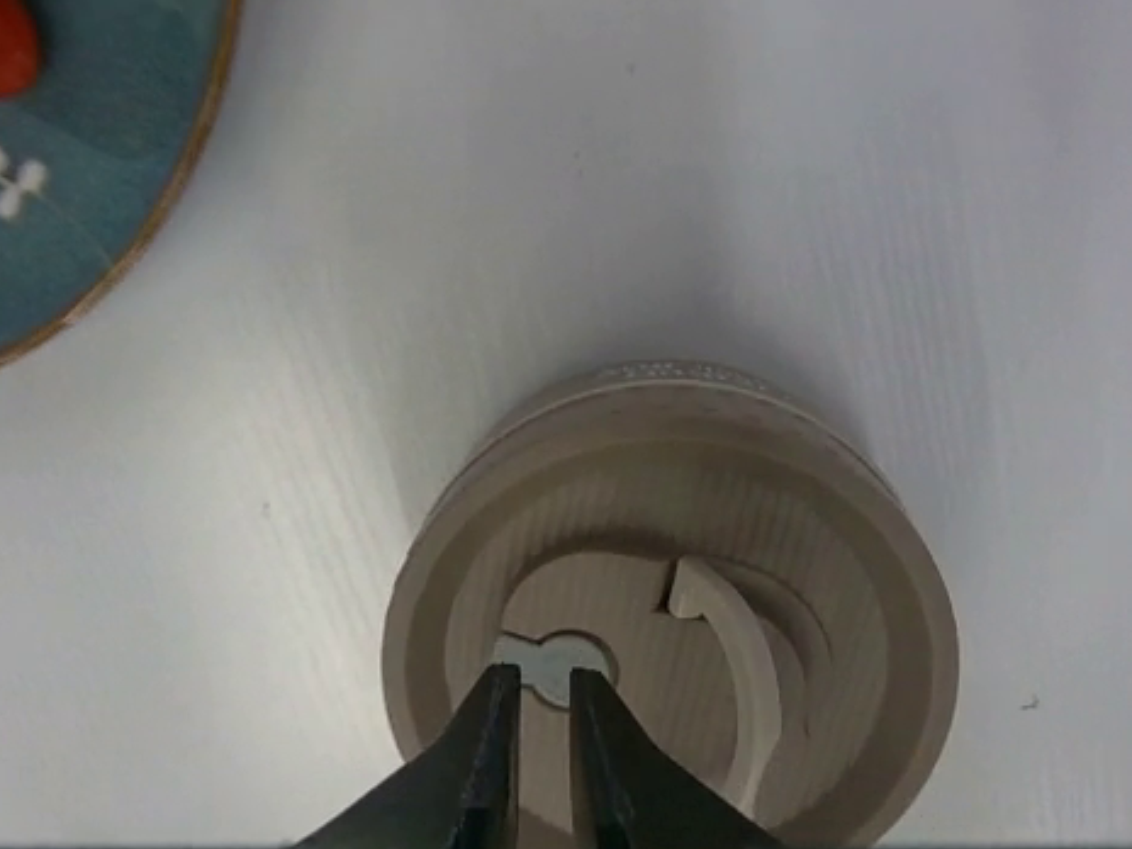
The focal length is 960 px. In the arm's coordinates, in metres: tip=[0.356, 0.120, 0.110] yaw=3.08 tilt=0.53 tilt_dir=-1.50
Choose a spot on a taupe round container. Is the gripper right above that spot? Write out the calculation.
Taupe round container: at (836, 604)
Spot straight below the gripper: (560, 594)
Error right in the image: about 0.054 m
Error up in the image: about -0.003 m
Image right, in the arm's axes = (cos(yaw), sin(yaw)) = (cos(3.08), sin(3.08)) = (-0.998, 0.062)
Image up, in the arm's axes = (-sin(yaw), cos(yaw)) = (-0.062, -0.998)
Move = error right * image right + error up * image up = 0.054 * (-0.998, 0.062) + (-0.003) * (-0.062, -0.998) = (-0.054, 0.006) m
Goal = tip + move = (0.356, 0.120) + (-0.054, 0.006) = (0.302, 0.126) m
Length of the move = sqrt((-0.054)^2 + 0.006^2) = 0.054 m
Lined up (within 0.02 m)? 0.054 >= 0.02, so no
